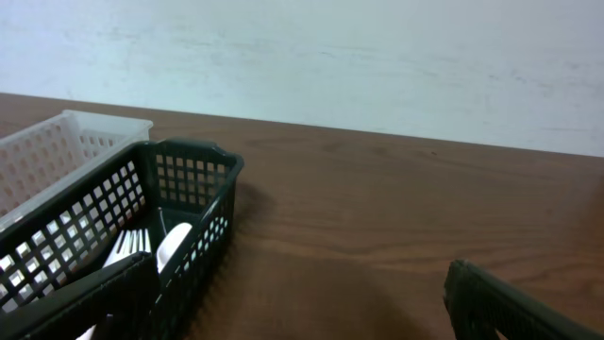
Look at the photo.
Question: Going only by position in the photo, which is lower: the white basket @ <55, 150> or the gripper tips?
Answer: The gripper tips

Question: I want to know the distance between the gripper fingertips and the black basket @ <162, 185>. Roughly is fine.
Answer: Around 300 millimetres

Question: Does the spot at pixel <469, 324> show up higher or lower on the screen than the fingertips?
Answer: Lower

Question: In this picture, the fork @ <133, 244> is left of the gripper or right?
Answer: Left

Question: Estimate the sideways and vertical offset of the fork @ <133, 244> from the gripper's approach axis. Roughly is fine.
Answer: Left 165 millimetres, down 122 millimetres

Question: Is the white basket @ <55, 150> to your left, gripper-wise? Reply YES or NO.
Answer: YES

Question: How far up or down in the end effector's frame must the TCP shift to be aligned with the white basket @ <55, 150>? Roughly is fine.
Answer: Down 60 millimetres

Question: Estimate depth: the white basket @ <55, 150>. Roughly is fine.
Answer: Around 362 millimetres

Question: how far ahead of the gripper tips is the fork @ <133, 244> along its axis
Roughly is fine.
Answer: Around 170 millimetres

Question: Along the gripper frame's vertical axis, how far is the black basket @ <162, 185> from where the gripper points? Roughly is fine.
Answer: Down 92 millimetres

